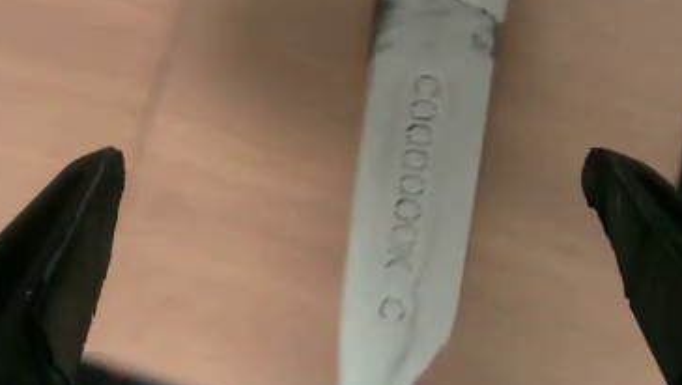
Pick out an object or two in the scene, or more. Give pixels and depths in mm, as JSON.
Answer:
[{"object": "knife", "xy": [425, 217], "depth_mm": 232}]

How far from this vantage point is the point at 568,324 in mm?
242

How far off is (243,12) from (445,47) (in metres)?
0.083

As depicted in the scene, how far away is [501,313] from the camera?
0.241 m

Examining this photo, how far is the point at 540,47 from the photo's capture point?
25.2 cm

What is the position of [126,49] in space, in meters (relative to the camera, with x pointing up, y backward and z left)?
(0.059, -0.248, 0.088)

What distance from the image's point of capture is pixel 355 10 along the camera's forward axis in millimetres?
252

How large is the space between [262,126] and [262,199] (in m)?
0.029

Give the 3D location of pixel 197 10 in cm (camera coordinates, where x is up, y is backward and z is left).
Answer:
(7.5, -25.1, 5.9)

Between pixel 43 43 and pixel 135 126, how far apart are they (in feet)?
0.172

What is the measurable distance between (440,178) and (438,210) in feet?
0.040

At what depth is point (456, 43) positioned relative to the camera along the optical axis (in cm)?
23.8

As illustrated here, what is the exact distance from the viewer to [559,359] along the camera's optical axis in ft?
0.790

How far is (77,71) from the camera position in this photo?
0.246 metres

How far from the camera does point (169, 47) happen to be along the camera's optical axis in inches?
9.79
